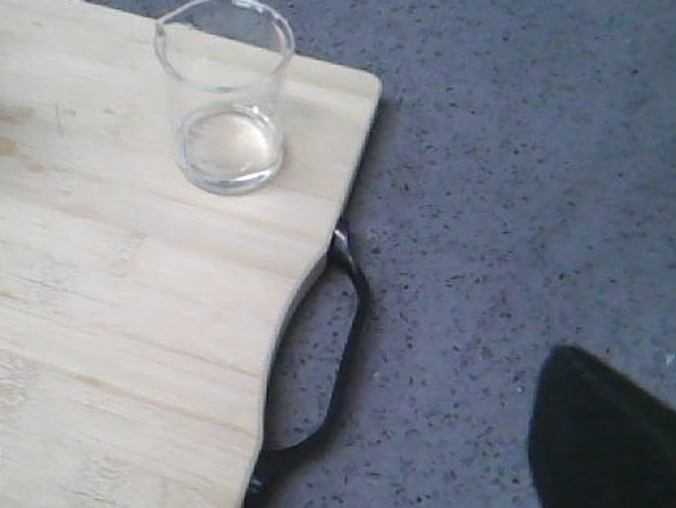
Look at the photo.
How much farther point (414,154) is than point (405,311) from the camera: 4.7 centimeters.
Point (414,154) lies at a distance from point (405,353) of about 9.8 centimeters.
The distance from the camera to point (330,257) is 30.1 centimeters.
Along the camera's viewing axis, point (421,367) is 28.7 centimeters out.
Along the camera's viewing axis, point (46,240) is 27.7 centimeters out.
